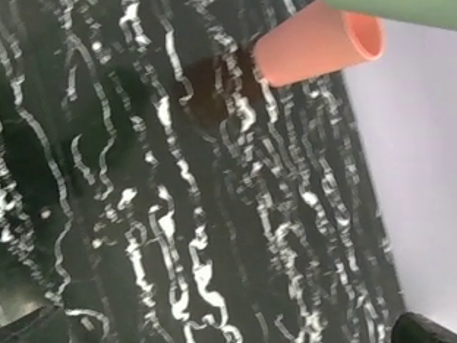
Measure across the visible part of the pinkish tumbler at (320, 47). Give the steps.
Physical size ≈ 7.4 cm
Edges: (308, 6), (327, 72)
Apparent size = sqrt((327 - 308)^2 + (72 - 6)^2) = 69 px
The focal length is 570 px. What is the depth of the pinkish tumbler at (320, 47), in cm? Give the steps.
Depth = focal length * physical size / apparent size = 570 * 7.4 / 69 = 61.1 cm
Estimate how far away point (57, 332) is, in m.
0.14
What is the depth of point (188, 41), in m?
0.58
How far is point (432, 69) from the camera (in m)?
0.81
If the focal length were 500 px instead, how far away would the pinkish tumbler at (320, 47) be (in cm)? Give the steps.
Depth = focal length * physical size / apparent size = 500 * 7.4 / 69 = 53.6 cm
